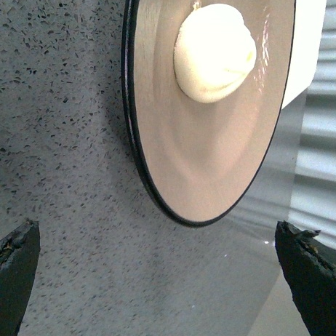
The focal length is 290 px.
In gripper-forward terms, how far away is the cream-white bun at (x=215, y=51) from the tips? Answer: 3.7 in.
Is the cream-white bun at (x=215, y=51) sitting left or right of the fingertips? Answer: Right.
